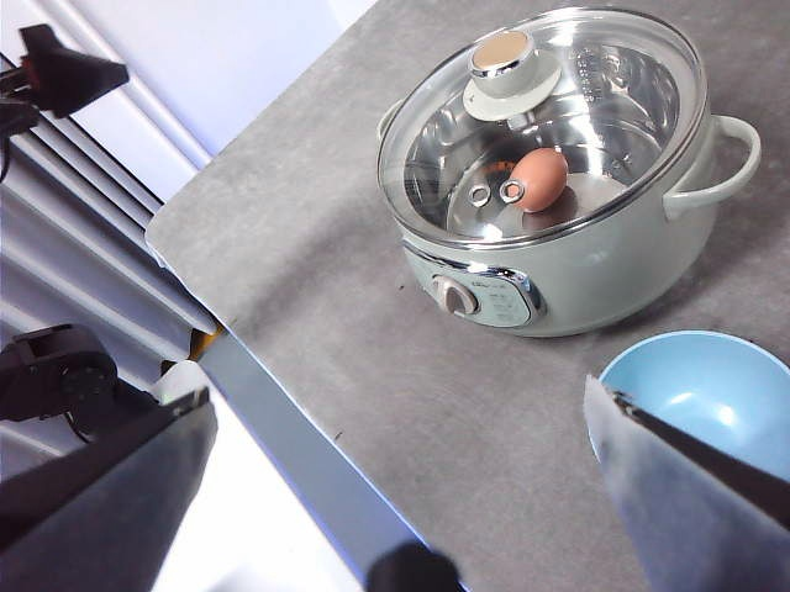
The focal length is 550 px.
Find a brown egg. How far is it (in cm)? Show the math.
Pixel: (541, 172)
Opposite edges: (519, 161), (556, 197)
Size in pixels = √((556 − 519)² + (197 − 161)²) = 52 px
Real size ≈ 4.2 cm
Depth = focal length × real size ÷ size in pixels = 550 × 4.2 ÷ 52 = 44.4 cm
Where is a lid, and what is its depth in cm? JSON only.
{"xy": [599, 85], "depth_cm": 44.5}
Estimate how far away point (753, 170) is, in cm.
32.3
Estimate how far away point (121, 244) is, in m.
1.552
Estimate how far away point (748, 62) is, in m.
0.521
